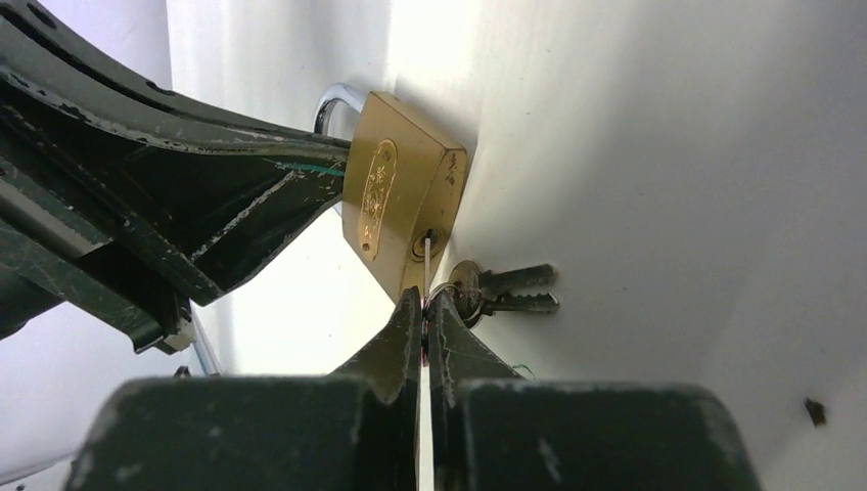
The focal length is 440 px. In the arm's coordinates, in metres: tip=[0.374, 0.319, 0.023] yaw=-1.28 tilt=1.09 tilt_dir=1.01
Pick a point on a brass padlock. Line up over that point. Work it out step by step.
Brass padlock: pixel (405, 179)
Where the gripper would land: (459, 290)
Gap right in the picture ≈ -0.009 m
Gap up in the picture ≈ 0.039 m
Picture right, in the arm's axes = (cos(yaw), sin(yaw)) = (cos(-1.28), sin(-1.28)) = (0.287, -0.958)
Picture up, in the arm's axes = (-sin(yaw), cos(yaw)) = (0.958, 0.287)
Move = gap right · picture right + gap up · picture up = -0.009 · (0.287, -0.958) + 0.039 · (0.958, 0.287) = (0.035, 0.020) m
Target = tip + move = (0.374, 0.319) + (0.035, 0.020) = (0.409, 0.339) m
Distance to move = √(0.035² + 0.020²) = 0.040 m
Lined up before moving (within 0.02 m)? 0.040 ≥ 0.02, so no
